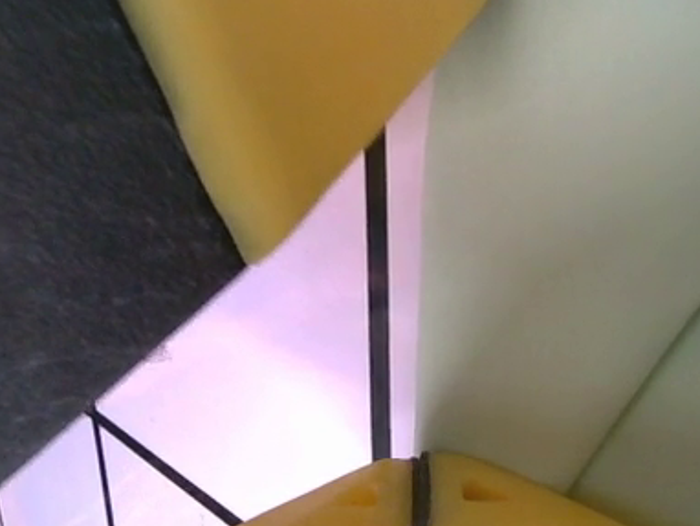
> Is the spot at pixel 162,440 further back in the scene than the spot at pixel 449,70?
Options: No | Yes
Yes
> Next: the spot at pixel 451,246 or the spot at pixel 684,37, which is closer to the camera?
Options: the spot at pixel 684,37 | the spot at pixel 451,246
the spot at pixel 684,37
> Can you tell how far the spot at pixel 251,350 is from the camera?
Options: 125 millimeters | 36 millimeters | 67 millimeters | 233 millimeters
125 millimeters
